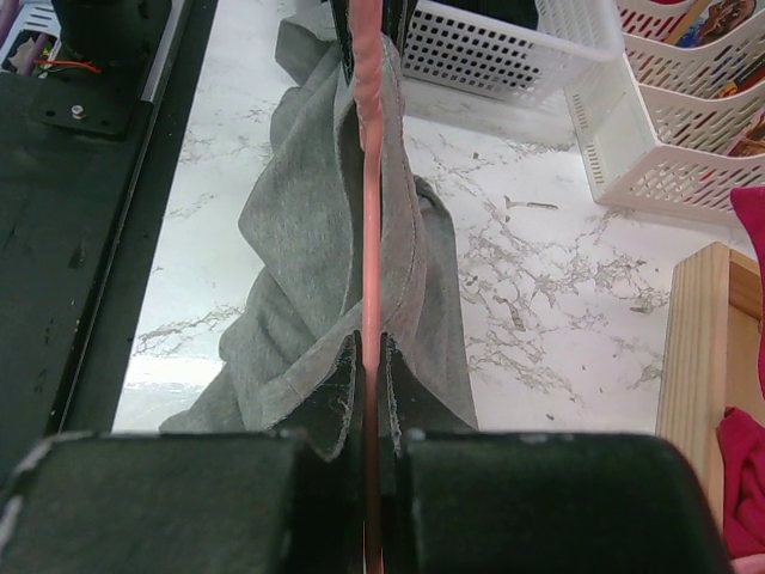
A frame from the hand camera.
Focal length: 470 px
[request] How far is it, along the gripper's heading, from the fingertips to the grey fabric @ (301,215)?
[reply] 14.7 cm
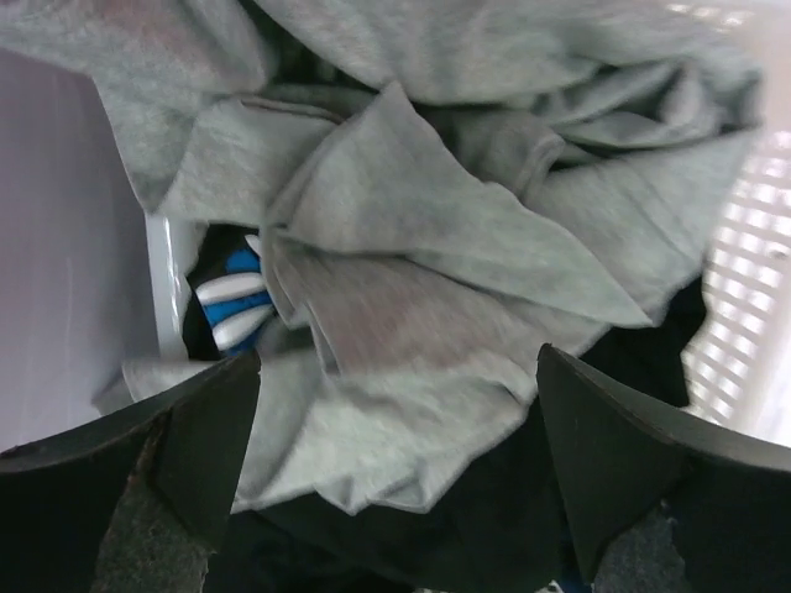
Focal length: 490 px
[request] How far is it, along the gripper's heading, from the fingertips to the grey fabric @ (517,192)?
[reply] 6.7 cm
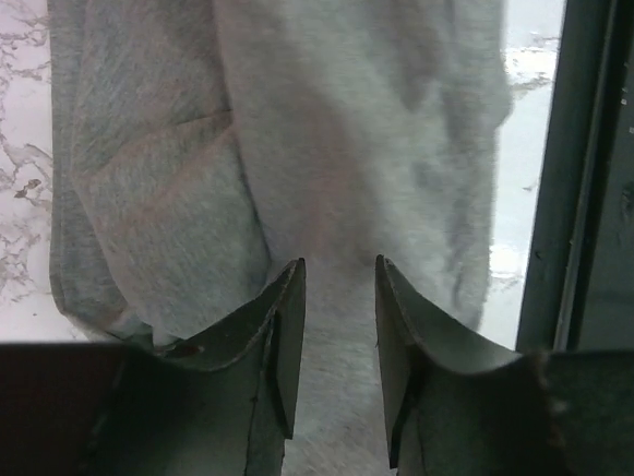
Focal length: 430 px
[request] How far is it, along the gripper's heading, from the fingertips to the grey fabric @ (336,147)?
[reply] 3.1 cm
